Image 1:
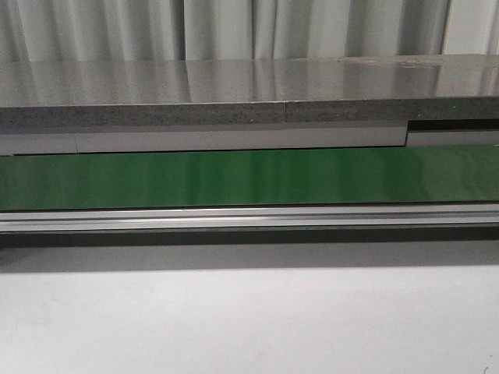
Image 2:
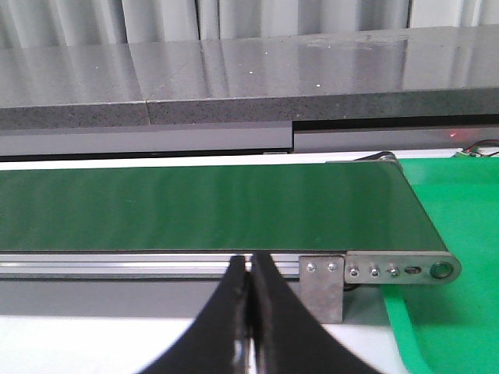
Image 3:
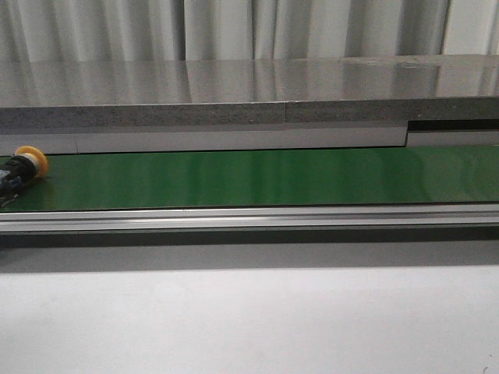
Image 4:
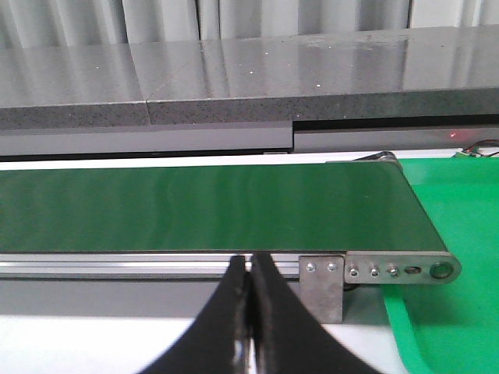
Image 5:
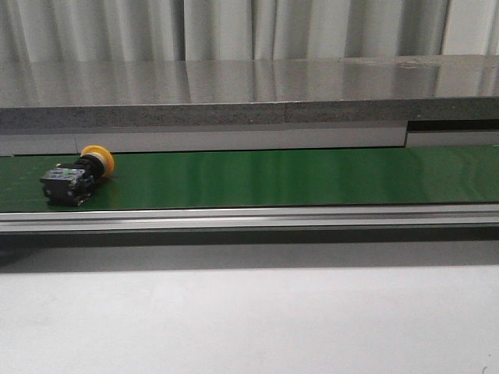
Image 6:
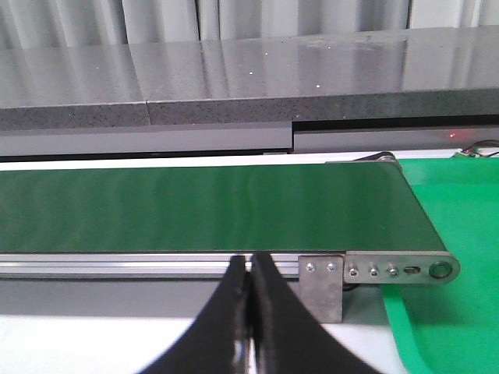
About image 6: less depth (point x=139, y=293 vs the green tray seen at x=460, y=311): green tray seen at x=460, y=311
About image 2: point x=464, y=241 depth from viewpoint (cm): 39.1
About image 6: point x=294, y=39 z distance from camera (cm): 101.6
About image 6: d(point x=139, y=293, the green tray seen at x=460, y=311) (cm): 27.8
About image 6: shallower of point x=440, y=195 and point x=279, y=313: point x=279, y=313
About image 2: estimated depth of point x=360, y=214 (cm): 32.7
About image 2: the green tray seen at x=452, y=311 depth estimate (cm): 31.5
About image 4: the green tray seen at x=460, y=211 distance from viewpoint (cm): 43.7
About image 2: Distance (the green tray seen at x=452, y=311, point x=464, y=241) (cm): 10.3
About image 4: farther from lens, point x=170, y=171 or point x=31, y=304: point x=170, y=171
